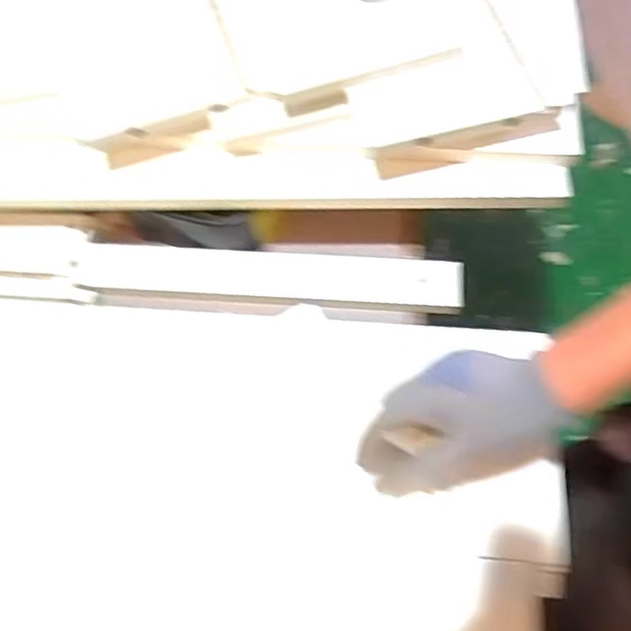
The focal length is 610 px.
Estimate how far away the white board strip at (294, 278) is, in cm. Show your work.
Edge pixels: (78, 263), (462, 288)
Real size ≈ 38.9 cm
Size in pixels = sqrt((462 - 78)^2 + (288 - 263)^2) = 385 px
Distance = focal length * real size / size in pixels = 610 * 38.9 / 385 = 61.6 cm
